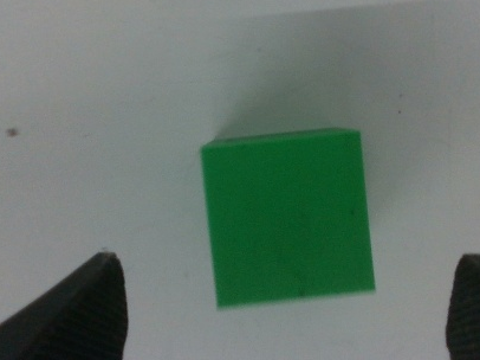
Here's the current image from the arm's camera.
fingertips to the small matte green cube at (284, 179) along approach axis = 50 millimetres
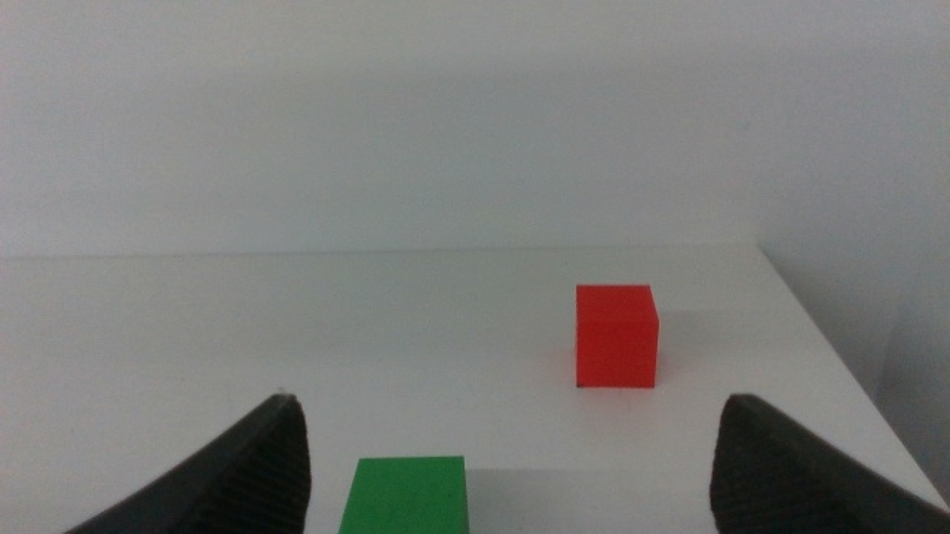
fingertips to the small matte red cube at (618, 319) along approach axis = 280 millimetres
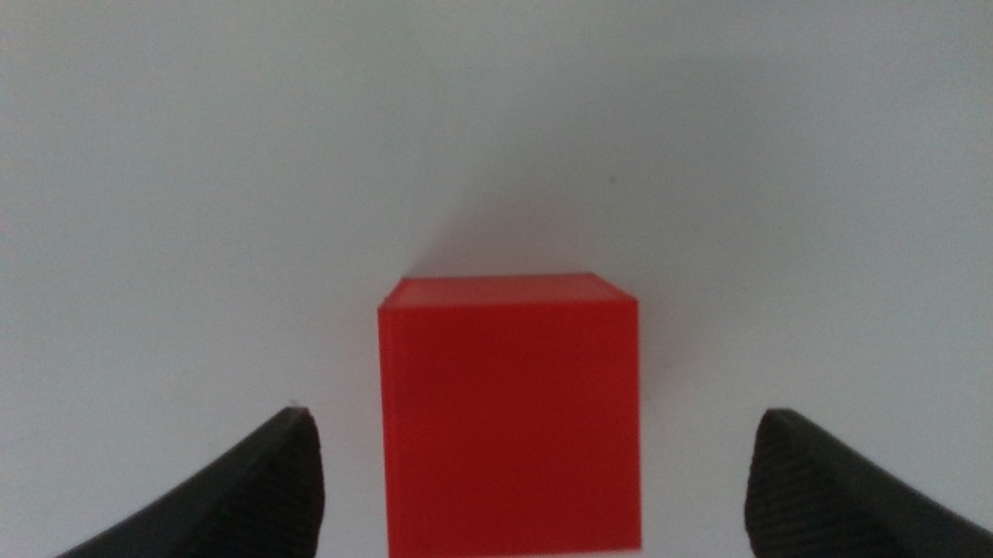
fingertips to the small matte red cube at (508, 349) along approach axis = 21 millimetres
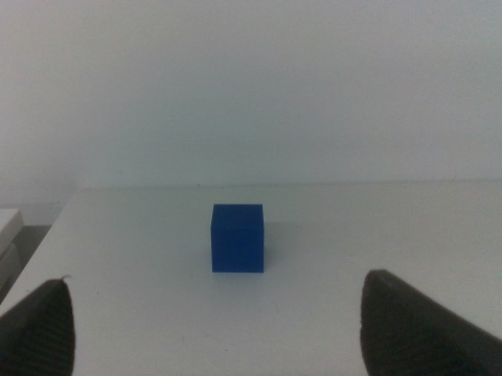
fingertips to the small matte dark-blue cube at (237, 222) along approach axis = 299 millimetres
